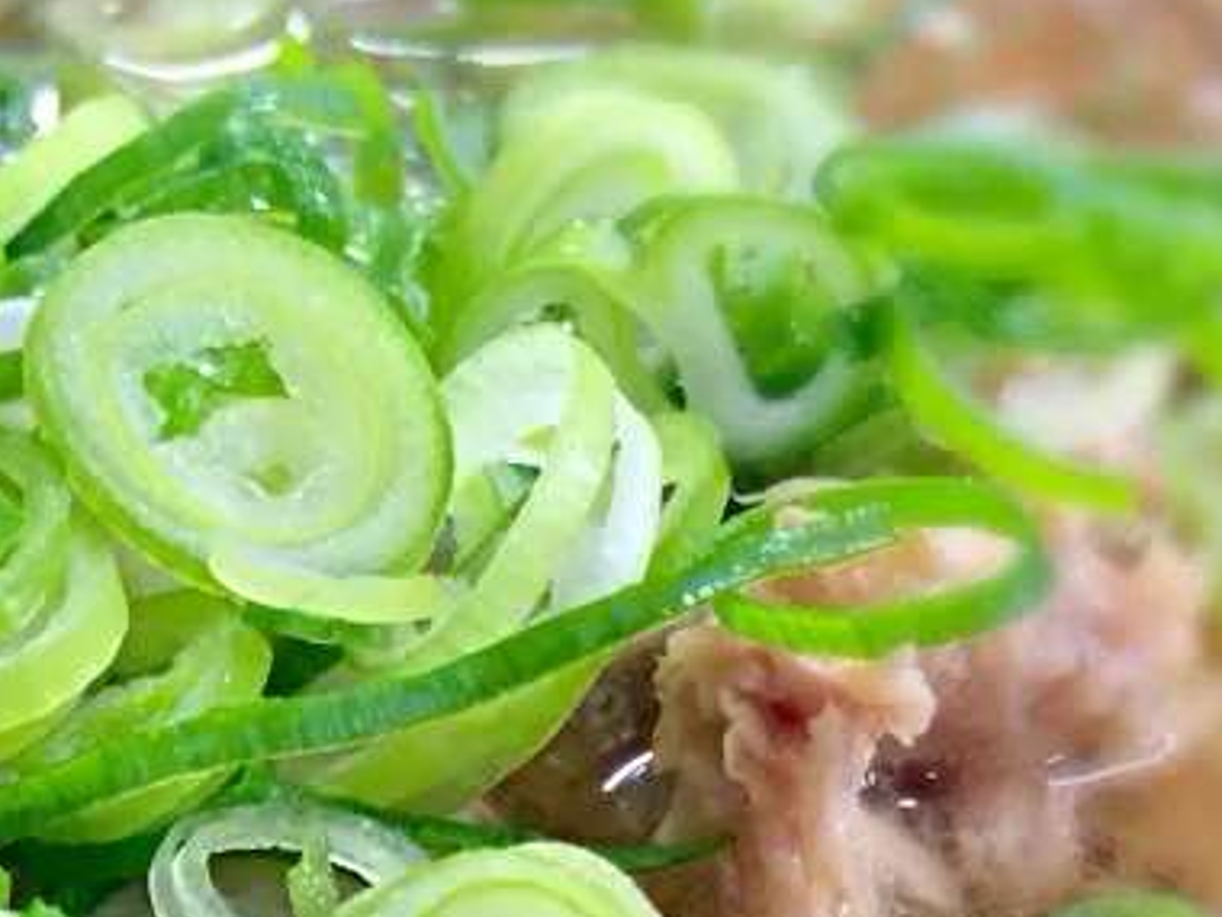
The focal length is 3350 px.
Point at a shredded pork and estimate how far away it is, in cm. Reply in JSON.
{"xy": [924, 757], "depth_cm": 17.3}
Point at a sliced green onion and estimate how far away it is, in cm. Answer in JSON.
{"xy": [448, 680], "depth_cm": 15.0}
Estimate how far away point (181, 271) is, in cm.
15.4
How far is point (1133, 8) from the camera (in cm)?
22.9
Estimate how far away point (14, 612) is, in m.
0.15
